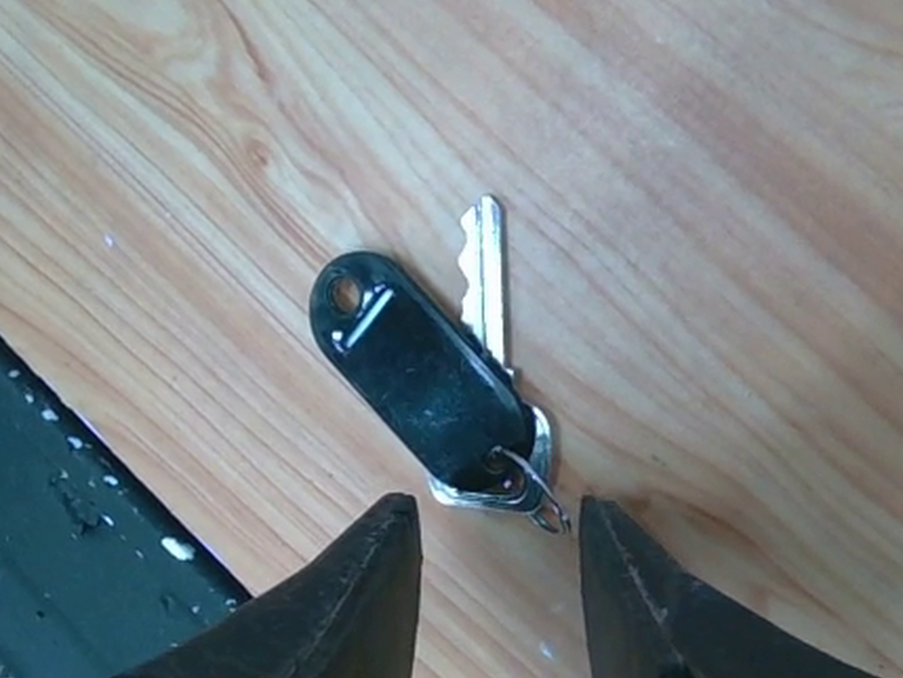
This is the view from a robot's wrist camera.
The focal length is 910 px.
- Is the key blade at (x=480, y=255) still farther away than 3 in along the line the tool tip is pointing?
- No
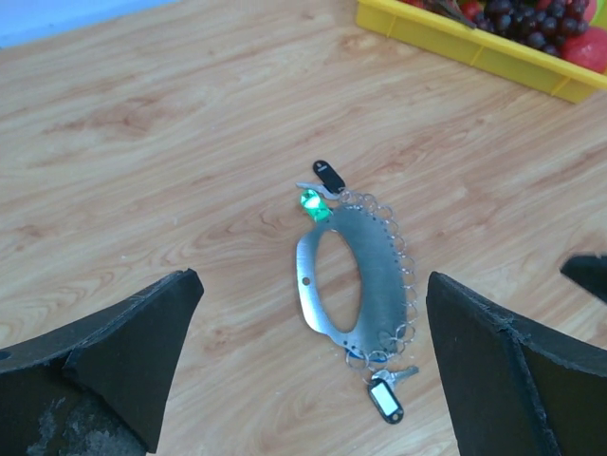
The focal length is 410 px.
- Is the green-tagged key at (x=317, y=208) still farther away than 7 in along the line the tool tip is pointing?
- Yes
